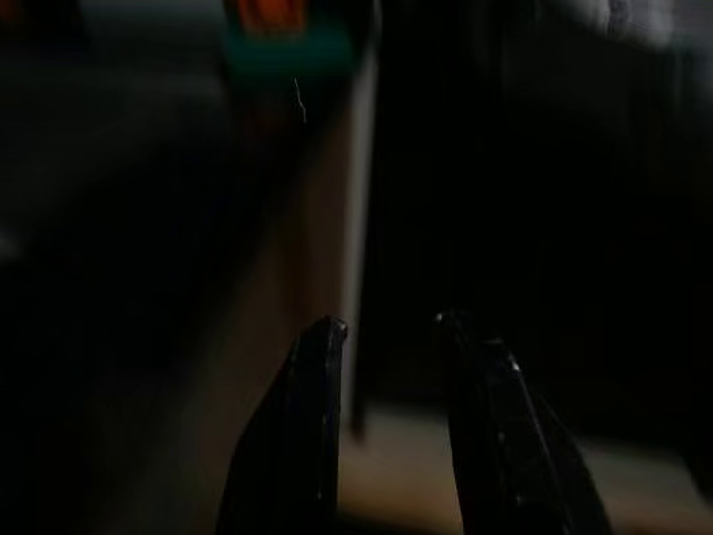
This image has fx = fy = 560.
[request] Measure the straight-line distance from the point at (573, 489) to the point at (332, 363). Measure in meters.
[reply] 0.043
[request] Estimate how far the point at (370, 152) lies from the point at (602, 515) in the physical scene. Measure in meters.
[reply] 0.772
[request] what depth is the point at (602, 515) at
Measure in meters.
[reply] 0.067
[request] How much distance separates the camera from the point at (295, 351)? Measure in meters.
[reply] 0.097
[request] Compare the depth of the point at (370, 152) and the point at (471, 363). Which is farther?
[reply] point at (370, 152)
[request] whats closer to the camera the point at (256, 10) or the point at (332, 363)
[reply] point at (332, 363)
